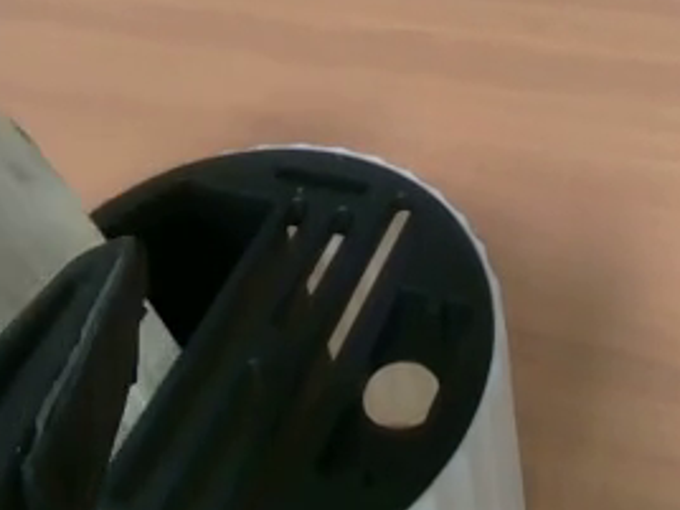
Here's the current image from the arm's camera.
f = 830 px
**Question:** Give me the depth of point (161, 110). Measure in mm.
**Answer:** 683 millimetres.

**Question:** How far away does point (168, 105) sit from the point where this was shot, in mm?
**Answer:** About 684 millimetres from the camera.

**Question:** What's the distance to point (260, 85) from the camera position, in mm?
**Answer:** It's 676 millimetres away.

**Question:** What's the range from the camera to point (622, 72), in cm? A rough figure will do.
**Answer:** I'd say 58 centimetres.

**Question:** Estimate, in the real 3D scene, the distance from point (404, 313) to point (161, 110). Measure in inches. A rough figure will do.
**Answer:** It comes to 20 inches.

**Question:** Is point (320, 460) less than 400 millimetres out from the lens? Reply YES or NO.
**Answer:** YES

